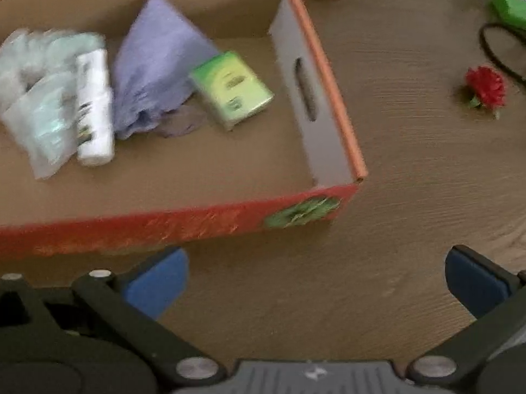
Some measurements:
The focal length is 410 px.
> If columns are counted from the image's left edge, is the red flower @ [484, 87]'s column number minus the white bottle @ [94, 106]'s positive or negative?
positive
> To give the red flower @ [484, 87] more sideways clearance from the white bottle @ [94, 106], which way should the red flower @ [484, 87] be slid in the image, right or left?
right
